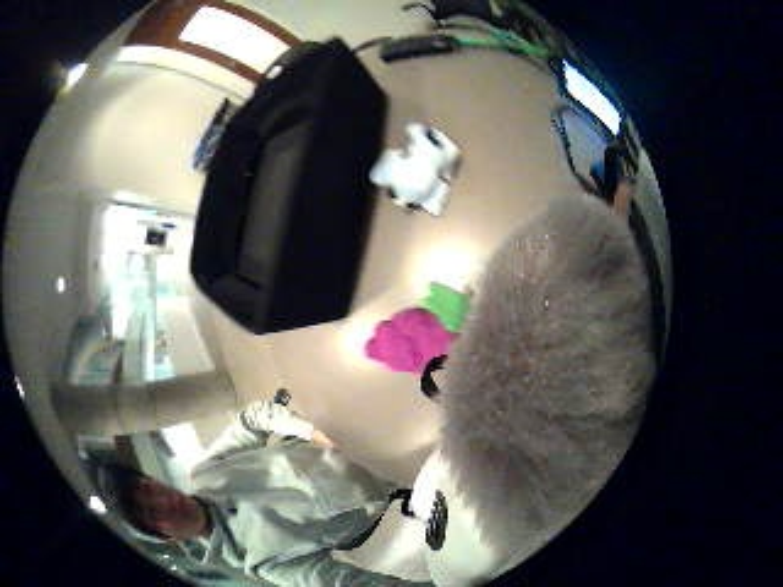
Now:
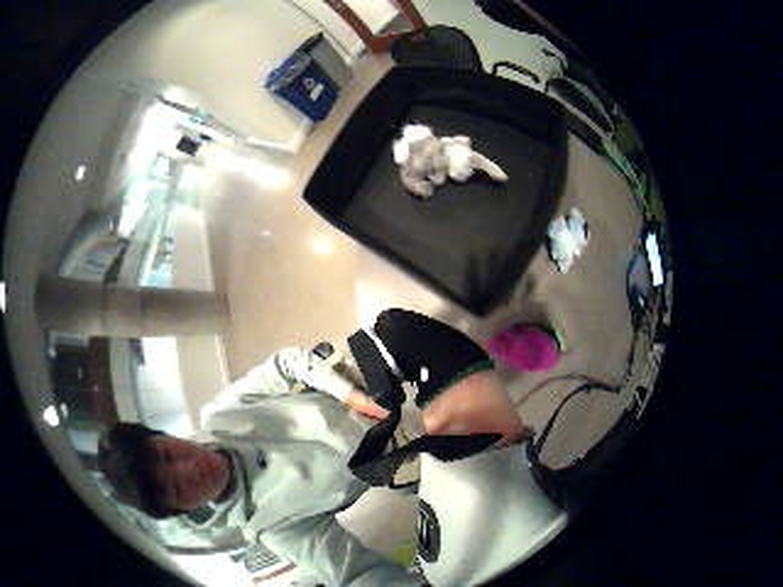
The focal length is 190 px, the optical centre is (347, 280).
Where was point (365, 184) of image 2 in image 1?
[250, 232]
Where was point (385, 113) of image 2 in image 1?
[242, 164]
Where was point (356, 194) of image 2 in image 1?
[246, 244]
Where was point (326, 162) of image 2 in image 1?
[203, 231]
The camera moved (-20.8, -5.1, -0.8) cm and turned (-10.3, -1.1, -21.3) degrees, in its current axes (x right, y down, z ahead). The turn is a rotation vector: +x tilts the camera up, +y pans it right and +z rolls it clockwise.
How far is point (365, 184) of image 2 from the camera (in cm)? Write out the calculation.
In image 1: (250, 232)
Lens distortion: too large to triangulate
Depth ~ 41.9 cm
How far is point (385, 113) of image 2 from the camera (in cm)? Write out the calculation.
In image 1: (242, 164)
Lens distortion: too large to triangulate
Depth ~ 33.8 cm
